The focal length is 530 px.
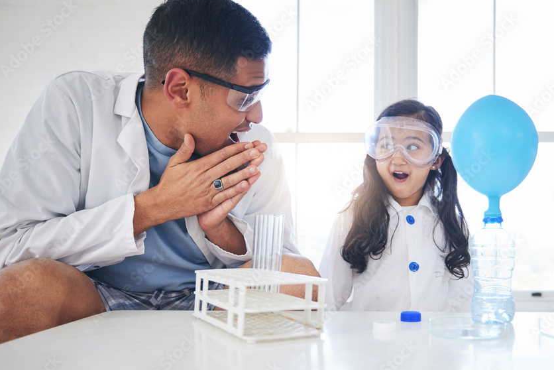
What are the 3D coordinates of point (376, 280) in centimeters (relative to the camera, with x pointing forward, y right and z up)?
(177, 34, -32)

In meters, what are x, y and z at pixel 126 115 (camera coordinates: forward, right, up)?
(1.41, -0.40, 0.19)

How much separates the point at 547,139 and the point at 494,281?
2312 millimetres

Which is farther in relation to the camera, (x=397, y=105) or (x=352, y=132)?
(x=352, y=132)

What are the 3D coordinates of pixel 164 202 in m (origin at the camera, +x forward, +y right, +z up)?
(1.22, -0.26, -0.04)

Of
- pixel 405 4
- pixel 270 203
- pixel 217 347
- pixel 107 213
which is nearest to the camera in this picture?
pixel 217 347

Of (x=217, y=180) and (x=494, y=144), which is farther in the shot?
(x=217, y=180)

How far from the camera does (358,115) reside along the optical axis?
9.93 ft

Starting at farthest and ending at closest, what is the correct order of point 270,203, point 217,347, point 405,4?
point 405,4, point 270,203, point 217,347

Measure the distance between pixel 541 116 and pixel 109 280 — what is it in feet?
8.43

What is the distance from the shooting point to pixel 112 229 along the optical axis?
1161 millimetres

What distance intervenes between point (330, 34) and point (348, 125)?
55 cm

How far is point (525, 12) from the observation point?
9.79 feet

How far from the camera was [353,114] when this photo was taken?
3031 millimetres

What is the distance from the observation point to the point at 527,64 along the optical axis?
9.78 feet

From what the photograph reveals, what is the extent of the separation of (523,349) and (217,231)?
841 millimetres

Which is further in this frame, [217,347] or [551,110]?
[551,110]

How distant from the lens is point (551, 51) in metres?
2.98

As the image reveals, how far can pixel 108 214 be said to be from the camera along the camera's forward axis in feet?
3.82

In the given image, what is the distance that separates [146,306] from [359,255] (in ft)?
2.32

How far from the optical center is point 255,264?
1041mm

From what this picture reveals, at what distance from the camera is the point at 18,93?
3.04 m

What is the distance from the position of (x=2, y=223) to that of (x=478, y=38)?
8.85 ft
